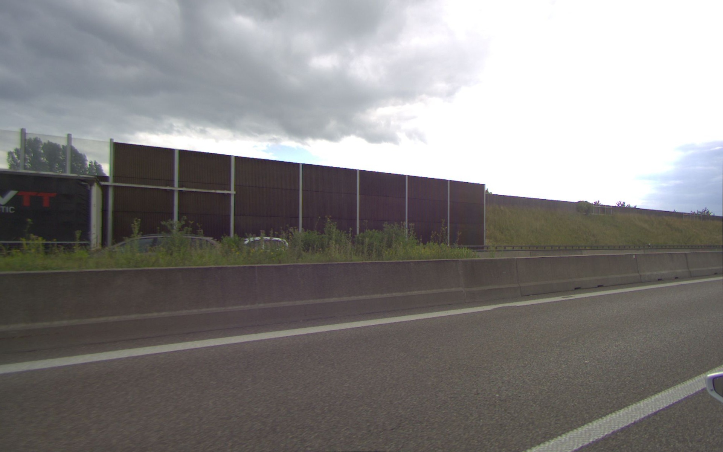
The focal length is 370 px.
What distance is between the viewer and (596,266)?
11068mm

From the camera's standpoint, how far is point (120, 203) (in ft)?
52.8

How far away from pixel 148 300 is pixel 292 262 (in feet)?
7.72

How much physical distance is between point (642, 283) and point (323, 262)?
10328 millimetres

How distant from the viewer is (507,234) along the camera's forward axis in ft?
157

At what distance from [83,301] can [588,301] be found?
9.26 m

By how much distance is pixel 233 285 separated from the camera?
5.74 meters

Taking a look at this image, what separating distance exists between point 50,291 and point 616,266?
13.8 meters

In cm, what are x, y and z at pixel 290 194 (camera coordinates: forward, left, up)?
(2782, 551, 250)

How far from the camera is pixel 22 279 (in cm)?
451

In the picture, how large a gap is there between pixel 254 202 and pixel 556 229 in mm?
46302

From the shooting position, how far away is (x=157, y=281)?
17.2 ft

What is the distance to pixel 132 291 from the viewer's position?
5.04 m

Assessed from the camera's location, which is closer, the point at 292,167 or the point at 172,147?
the point at 172,147

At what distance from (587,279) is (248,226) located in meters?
21.4

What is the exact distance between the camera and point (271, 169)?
1068 inches

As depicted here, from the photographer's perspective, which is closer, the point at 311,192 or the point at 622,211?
the point at 311,192

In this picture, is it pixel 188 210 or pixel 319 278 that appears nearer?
pixel 319 278

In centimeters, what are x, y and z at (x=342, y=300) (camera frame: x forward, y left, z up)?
(658, 39, -121)

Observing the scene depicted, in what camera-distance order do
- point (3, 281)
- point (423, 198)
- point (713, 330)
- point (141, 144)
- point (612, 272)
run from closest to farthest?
point (3, 281), point (713, 330), point (612, 272), point (141, 144), point (423, 198)

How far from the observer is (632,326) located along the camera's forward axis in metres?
6.17

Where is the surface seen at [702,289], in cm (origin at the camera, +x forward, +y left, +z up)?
(1030, -941, -163)

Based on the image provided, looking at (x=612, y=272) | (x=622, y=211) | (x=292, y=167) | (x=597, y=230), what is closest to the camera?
(x=612, y=272)
